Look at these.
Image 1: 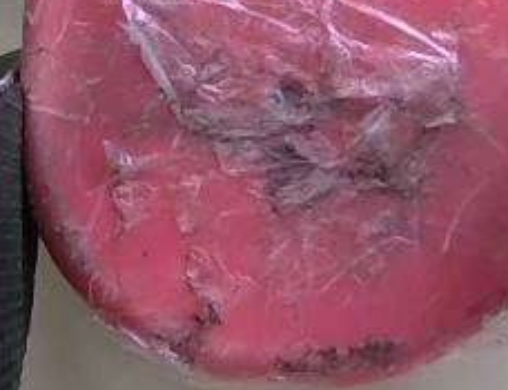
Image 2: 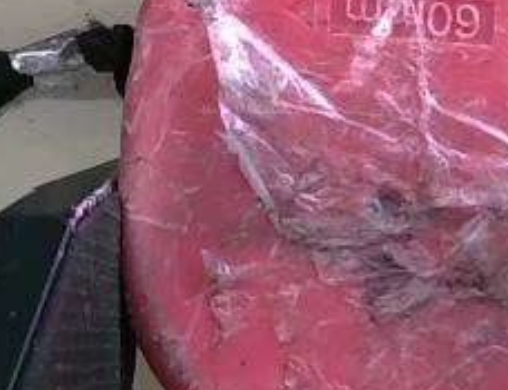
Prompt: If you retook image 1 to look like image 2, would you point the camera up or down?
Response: up

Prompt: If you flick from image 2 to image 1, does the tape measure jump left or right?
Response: left

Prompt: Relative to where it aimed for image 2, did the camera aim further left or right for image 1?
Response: right

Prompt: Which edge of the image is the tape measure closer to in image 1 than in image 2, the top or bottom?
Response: top

